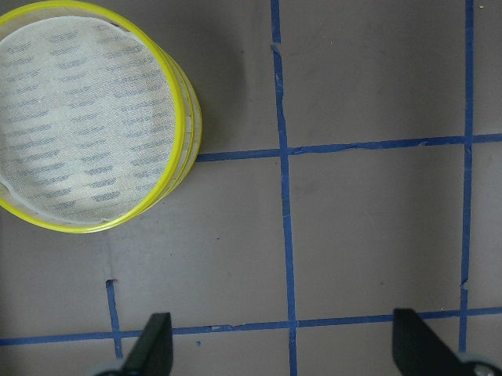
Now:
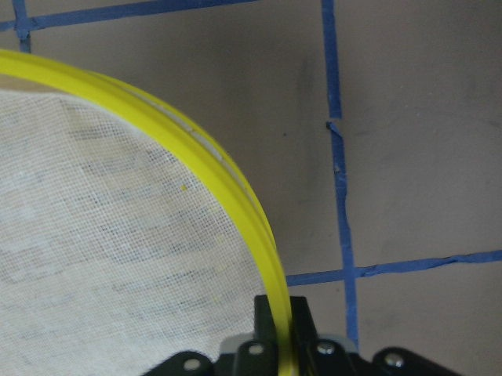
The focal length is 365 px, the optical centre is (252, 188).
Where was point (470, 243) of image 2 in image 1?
[366, 134]
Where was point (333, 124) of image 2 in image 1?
[275, 46]
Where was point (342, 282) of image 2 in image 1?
[278, 158]
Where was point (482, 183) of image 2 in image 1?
[374, 93]
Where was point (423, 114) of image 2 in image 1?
[335, 43]
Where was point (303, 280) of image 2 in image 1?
[252, 155]
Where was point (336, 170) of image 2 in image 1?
[276, 78]
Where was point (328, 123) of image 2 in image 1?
[271, 46]
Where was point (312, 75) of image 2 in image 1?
[262, 13]
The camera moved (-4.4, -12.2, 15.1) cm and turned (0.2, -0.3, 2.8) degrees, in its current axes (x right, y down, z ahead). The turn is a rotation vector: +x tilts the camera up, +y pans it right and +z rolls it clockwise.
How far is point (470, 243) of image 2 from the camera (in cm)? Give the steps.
Same point in image 1: (366, 134)
Lens distortion: small
With the camera's turn undone = (366, 134) rotated by (-0.2, 0.3, -2.8) degrees = (365, 130)
Shift in y = 130 - 243 = -113 px
Pixels from centre = 130 - 188 = -58 px
Depth = (focal length * move down - pixels from centre * move ahead) / shift = (365 * (-12.2) - (-58) * 15.1) / (-113) = (-4453 - (-875.8)) / (-113) = -3577.2 / (-113) = 31.7 cm
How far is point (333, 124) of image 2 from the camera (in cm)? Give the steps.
Same point in image 1: (275, 46)
Lens distortion: small
With the camera's turn undone = (275, 46) rotated by (-0.2, 0.3, -2.8) degrees = (270, 46)
Shift in y = 46 - 124 = -78 px
Pixels from centre = 46 - 188 = -142 px
Depth = (focal length * move down - pixels from centre * move ahead) / shift = (365 * (-12.2) - (-142) * 15.1) / (-78) = (-4453 - (-2144.2)) / (-78) = -2308.8 / (-78) = 29.6 cm
